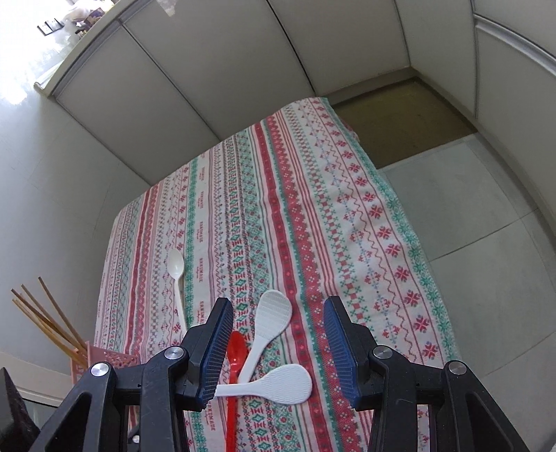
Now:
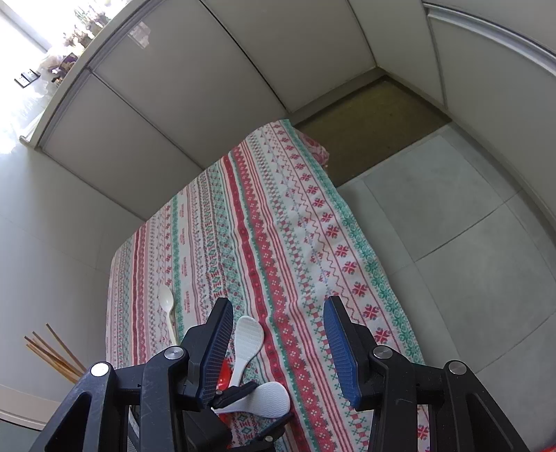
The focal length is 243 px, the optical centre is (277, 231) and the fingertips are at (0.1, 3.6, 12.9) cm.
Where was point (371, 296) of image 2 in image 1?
[413, 282]
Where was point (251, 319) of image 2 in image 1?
[278, 294]
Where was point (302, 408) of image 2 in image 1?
[328, 397]
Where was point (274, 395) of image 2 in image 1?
[295, 381]
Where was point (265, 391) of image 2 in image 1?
[284, 376]
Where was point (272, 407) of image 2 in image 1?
[291, 394]
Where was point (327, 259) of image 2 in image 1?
[368, 239]
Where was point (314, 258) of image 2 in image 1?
[354, 237]
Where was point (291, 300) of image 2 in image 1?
[325, 278]
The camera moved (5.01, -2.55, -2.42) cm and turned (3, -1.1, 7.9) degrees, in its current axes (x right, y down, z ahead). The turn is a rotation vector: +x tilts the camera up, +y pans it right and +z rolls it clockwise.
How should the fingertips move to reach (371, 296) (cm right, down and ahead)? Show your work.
Match in image 1: (413, 282)
Lens distortion: too large to triangulate
Depth ≈ 24.0 cm
Right of the camera ≈ 10.1 cm
Down from the camera ≈ 6.9 cm
From the fingertips = (right, down, depth) - fingertips = (10.1, 6.9, 24.0) - (0.1, 3.6, 12.9) = (10.0, 3.3, 11.1) cm
If I closed now, would that point be between the fingertips? no
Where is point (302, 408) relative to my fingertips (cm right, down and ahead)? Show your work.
Match in image 1: (328, 397)
Lens distortion: too large to triangulate
Depth ≈ 21.4 cm
Right of the camera ≈ 2.7 cm
Down from the camera ≈ 19.3 cm
From the fingertips = (right, down, depth) - fingertips = (2.7, 19.3, 21.4) - (0.1, 3.6, 12.9) = (2.6, 15.7, 8.5) cm
If I closed now, would that point be between the fingertips? no
